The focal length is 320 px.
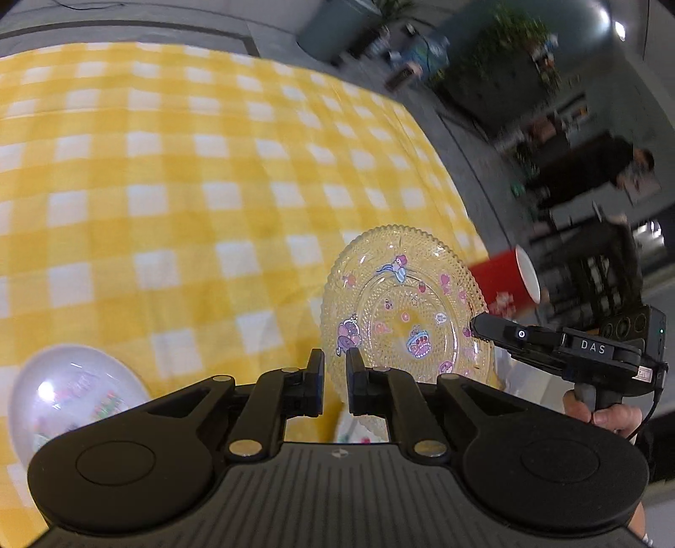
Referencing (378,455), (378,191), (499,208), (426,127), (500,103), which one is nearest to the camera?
(378,455)

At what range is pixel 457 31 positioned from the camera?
1.70 meters

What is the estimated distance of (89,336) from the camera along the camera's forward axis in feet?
0.47

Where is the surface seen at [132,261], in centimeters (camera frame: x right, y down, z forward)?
(-13.6, -1.3, 17.5)

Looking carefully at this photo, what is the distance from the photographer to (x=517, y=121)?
2688mm

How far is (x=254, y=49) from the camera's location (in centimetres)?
101.8

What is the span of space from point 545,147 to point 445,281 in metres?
4.59

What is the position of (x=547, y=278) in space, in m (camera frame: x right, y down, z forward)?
(1.888, -0.025, 2.404)

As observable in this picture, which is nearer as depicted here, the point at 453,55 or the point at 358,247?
the point at 358,247

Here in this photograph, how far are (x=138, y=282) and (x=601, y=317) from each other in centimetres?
273.0

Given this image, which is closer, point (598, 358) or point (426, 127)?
point (598, 358)

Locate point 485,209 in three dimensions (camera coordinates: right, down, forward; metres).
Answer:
(0.939, -0.459, 1.836)

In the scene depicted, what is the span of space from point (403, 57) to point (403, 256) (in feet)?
7.53

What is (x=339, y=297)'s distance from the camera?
0.18m

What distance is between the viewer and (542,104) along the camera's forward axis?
2.40m

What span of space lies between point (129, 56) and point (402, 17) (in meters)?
1.84

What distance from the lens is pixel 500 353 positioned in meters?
0.42

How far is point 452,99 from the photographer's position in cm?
225.0

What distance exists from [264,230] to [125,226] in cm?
11.3

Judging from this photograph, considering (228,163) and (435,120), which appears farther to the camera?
(435,120)

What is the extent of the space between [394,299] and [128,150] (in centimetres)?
23.3

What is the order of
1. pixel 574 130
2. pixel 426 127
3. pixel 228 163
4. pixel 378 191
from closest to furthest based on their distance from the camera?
pixel 228 163
pixel 378 191
pixel 426 127
pixel 574 130

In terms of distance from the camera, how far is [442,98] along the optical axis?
2.29 meters
